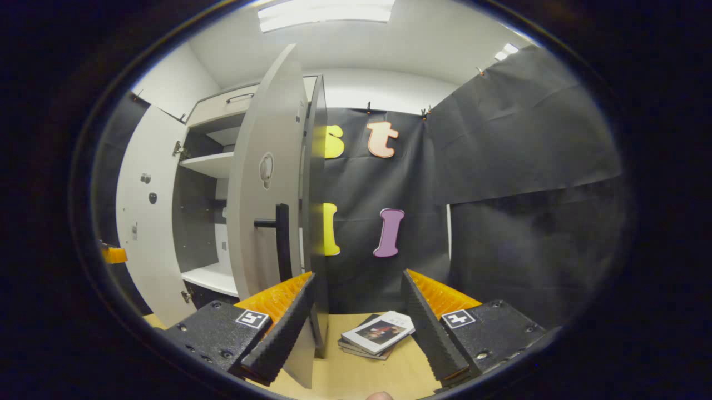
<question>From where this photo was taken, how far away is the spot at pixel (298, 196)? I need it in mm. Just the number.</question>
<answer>383</answer>
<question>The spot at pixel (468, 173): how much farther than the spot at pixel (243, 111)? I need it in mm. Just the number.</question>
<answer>266</answer>
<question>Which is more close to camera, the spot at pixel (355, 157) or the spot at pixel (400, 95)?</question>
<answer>spot at pixel (355, 157)</answer>
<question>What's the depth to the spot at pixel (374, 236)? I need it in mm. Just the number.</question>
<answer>978</answer>
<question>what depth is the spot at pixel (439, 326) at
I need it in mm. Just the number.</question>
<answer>61</answer>
